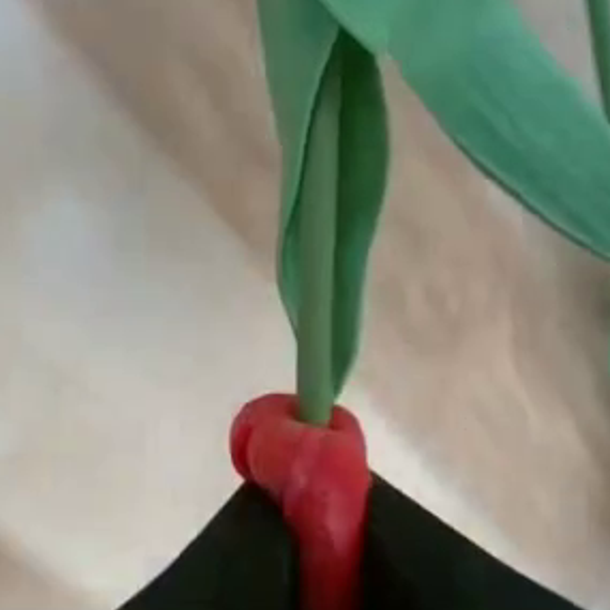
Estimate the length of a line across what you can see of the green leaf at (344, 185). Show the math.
Real size ≈ 1.6 cm
Endpoints: (280, 190), (385, 182)
Apparent size = √((385 - 280)² + (190 - 182)²) = 105 px
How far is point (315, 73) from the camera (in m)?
0.10
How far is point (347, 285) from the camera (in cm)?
10.4
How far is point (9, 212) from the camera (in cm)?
12.7
